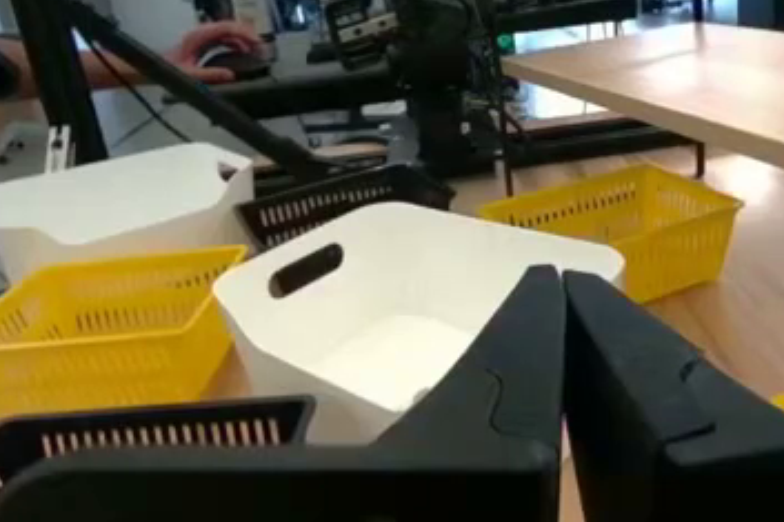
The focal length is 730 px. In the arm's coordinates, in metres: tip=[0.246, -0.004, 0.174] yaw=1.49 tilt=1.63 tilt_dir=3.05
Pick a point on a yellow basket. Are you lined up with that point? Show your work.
Yellow basket: pixel (69, 356)
Going straight down, the gripper lands: below the image
Gap right in the image ≈ -0.261 m
Gap up in the image ≈ 0.247 m
Image right, in the arm's axes = (cos(yaw), sin(yaw)) = (cos(1.49), sin(1.49)) = (0.081, 0.997)
Image up, in the arm's axes = (-sin(yaw), cos(yaw)) = (-0.997, 0.081)
Move = gap right × image right + gap up × image up = -0.261 × (0.081, 0.997) + 0.247 × (-0.997, 0.081) = (-0.267, -0.240) m
Goal = tip + move = (0.246, -0.004) + (-0.267, -0.240) = (-0.021, -0.244) m
Distance to move = √((-0.267)² + (-0.240)²) = 0.359 m
Lined up (within 0.02 m)? 0.359 ≥ 0.02, so no
